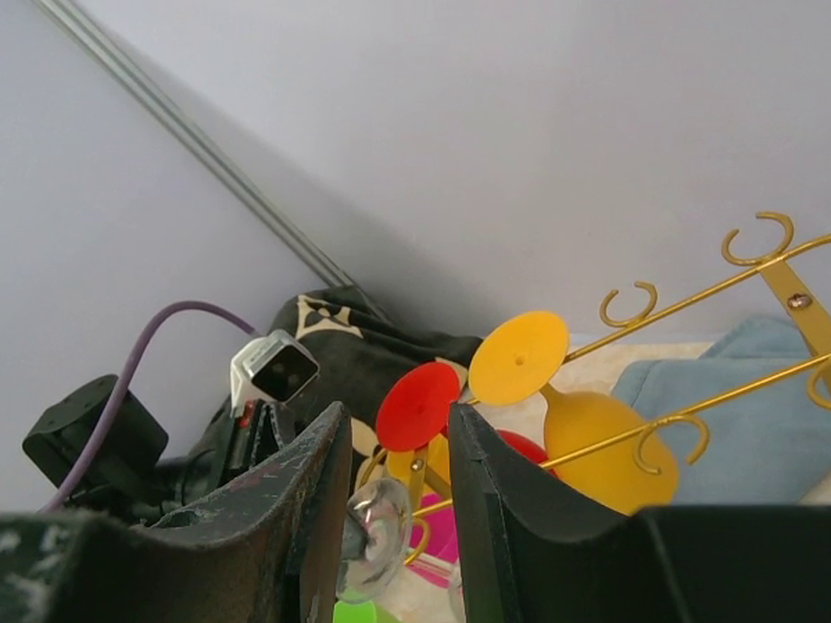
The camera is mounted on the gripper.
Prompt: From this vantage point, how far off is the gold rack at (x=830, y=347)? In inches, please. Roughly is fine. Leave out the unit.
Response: 9

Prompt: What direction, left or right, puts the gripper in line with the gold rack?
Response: right

